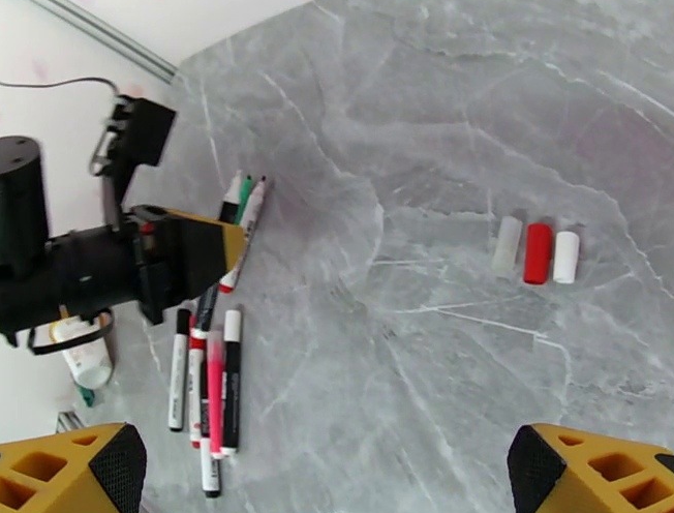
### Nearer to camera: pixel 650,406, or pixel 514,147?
Pixel 650,406

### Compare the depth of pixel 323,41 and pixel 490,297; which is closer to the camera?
Pixel 490,297

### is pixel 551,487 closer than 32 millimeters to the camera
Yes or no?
No

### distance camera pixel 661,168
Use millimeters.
229 millimeters

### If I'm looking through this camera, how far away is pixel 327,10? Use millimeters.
516 millimeters

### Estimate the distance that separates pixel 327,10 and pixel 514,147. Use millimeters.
353 millimeters

